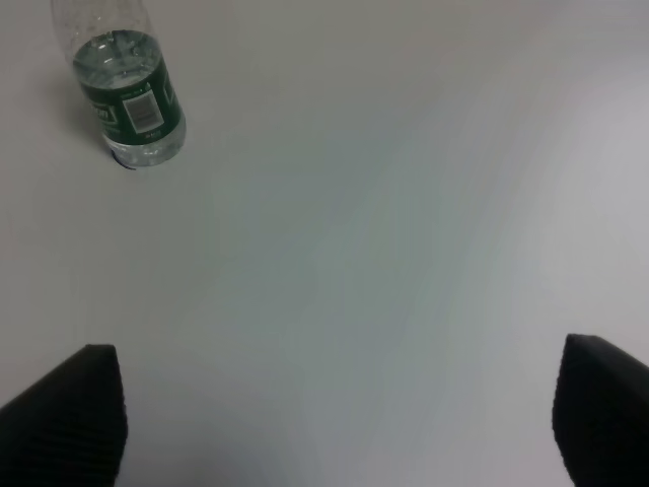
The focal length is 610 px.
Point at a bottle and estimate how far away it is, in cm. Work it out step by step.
Location: (106, 38)
Opposite edges: (82, 90), (164, 61)
Apparent span = √((164 - 82)² + (90 - 61)²) = 87 px
Real span ≈ 5.5 cm
Depth = focal length × real span / apparent span = 610 × 5.5 / 87 = 38.6 cm
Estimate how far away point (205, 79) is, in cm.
51.2
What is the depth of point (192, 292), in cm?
39.3
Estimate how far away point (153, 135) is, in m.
0.433
